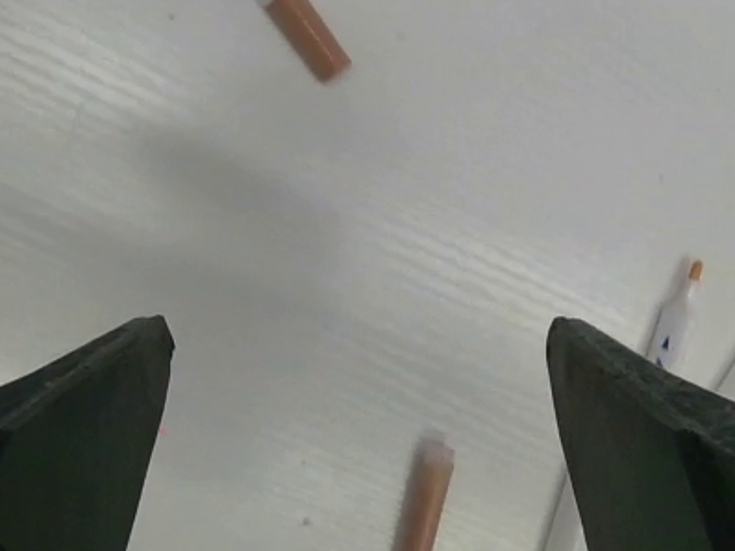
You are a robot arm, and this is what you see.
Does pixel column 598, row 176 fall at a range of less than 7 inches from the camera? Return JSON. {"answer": false}
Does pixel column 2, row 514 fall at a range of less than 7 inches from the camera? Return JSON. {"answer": true}
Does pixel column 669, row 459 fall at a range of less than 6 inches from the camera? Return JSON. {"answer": true}
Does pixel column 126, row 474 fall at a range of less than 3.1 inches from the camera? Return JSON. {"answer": false}
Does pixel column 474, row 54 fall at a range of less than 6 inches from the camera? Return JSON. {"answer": false}
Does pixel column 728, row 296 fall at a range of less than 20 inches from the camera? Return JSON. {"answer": true}
